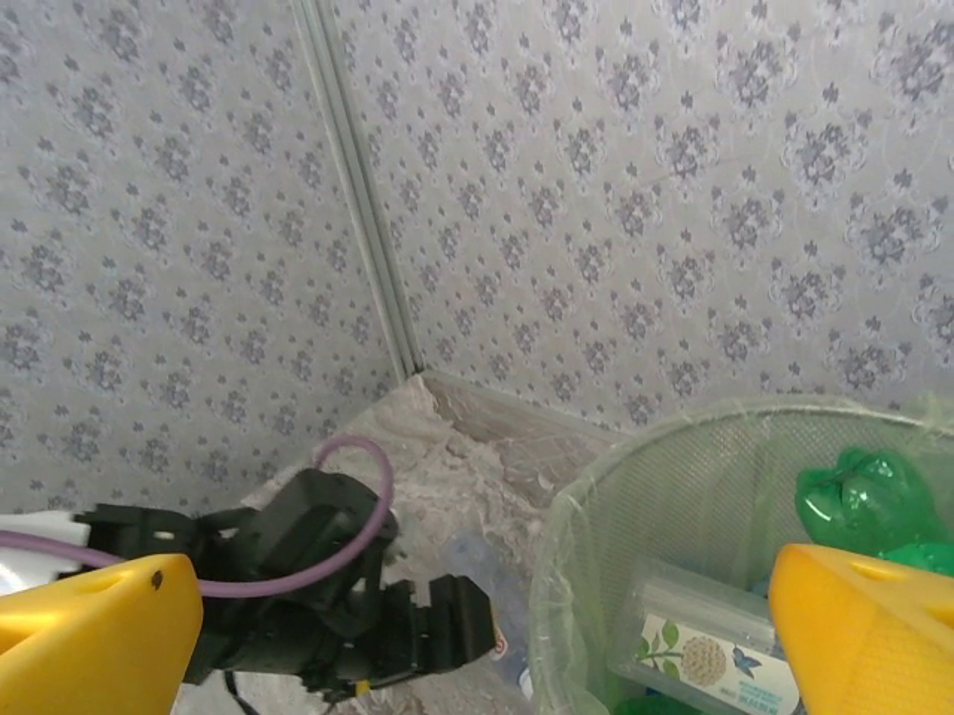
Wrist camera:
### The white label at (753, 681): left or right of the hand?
right

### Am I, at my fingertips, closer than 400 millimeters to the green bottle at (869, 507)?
yes

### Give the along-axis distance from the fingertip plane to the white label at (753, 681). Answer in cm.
about 12.1 centimeters

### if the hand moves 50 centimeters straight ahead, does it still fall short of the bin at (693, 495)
no

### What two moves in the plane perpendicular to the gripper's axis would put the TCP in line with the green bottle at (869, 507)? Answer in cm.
right: 19.2 centimeters / down: 11.6 centimeters

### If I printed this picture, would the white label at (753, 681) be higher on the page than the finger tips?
no

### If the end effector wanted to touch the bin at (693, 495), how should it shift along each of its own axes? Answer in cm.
right: 12.8 centimeters / down: 15.1 centimeters / forward: 20.9 centimeters

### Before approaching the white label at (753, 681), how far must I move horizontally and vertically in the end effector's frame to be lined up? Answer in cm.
right: 13.6 centimeters / down: 19.6 centimeters

